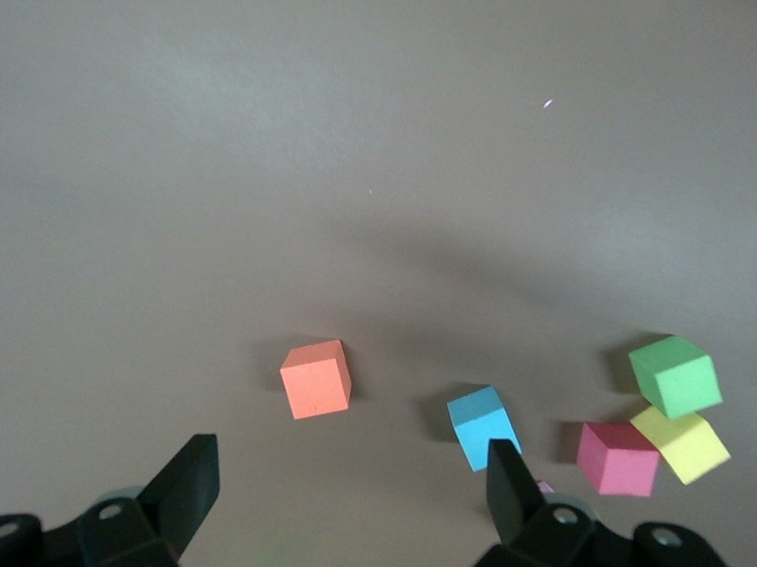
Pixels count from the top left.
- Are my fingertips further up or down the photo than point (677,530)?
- The fingertips are further up in the photo.
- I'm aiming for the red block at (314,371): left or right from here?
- left
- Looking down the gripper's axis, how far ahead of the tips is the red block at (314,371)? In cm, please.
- 31.1cm along the approach axis.
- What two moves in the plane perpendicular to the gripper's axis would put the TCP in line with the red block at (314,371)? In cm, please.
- You'd move 6.1cm to the left and 5.2cm down.
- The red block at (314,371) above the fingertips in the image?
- Yes.
